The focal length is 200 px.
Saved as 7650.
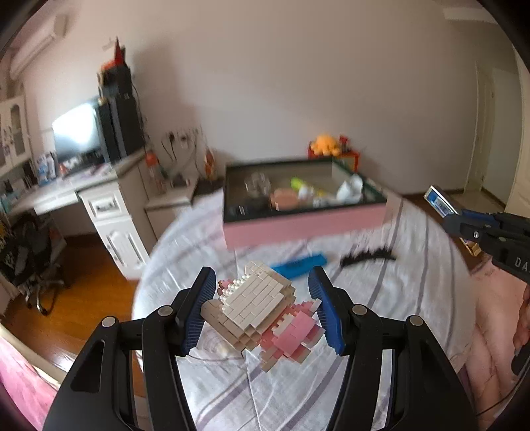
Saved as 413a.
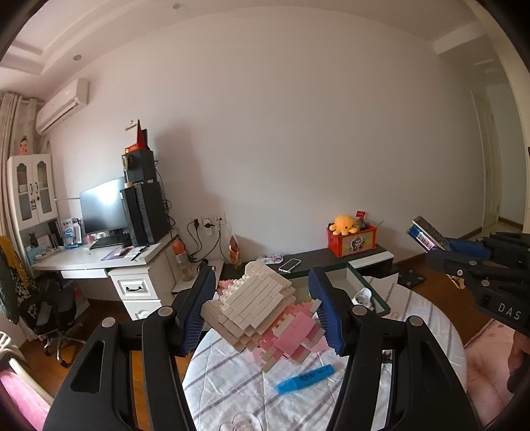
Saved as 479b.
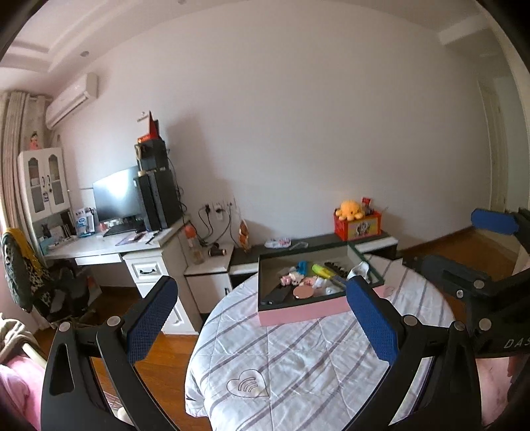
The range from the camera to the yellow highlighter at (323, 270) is 51.2 centimeters.
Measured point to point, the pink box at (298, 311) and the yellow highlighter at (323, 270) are 17.3 centimeters apart.
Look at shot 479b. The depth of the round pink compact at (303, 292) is 39.5 centimeters.
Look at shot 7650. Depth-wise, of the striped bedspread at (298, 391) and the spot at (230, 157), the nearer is the striped bedspread at (298, 391).
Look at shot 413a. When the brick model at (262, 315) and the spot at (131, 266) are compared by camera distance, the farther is the spot at (131, 266).
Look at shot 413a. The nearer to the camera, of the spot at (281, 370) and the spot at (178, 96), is the spot at (281, 370).
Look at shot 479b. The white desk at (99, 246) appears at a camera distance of 109.7 centimeters.
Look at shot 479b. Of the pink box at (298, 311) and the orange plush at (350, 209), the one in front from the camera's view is the pink box.
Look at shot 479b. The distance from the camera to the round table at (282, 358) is 29.5 centimeters.
